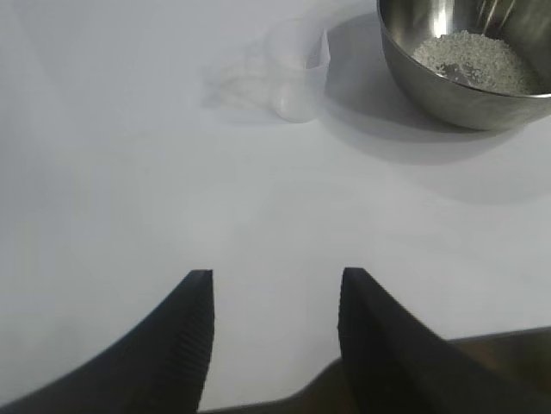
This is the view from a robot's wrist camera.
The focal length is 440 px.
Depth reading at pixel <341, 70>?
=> Maybe 45.9 cm.
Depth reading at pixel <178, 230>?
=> Maybe 38.9 cm.
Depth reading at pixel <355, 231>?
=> Maybe 38.3 cm.
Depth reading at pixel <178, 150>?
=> Maybe 42.3 cm.
